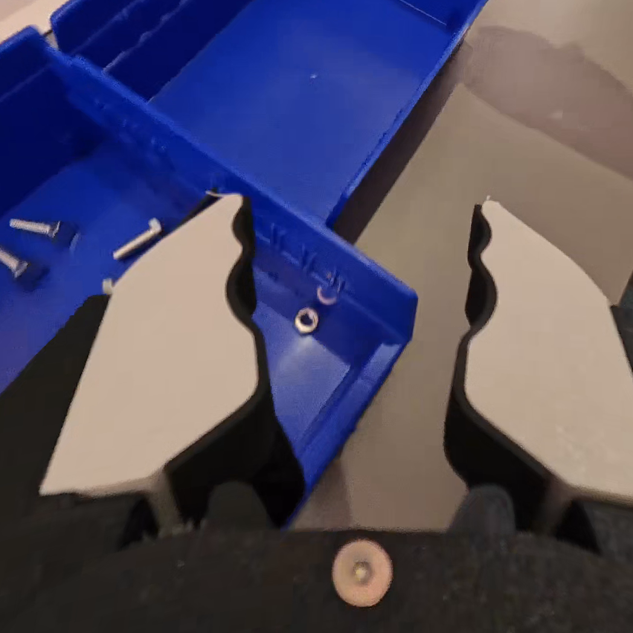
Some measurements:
How far off is the bin at (390, 348) from whoever took this picture? About 303 mm from the camera.
Compute the depth of point (551, 250) in camera coordinates. Maybe 99 mm.
Please tell me the depth of point (496, 362) as seen from the camera. Looks like 78 mm.
Is point (479, 80) less than 220 mm from the camera? Reply YES or NO. NO
Find the depth of point (468, 604). 51 mm, roughly.
Which one is closer up, point (563, 87) or point (110, 565)? Point (110, 565), it seems.
So how far away from us is point (380, 356) in this picture? Looks like 302 mm.
Taking depth into account, what's the distance between the bin at (390, 348) and point (563, 87)? The distance is about 326 mm.
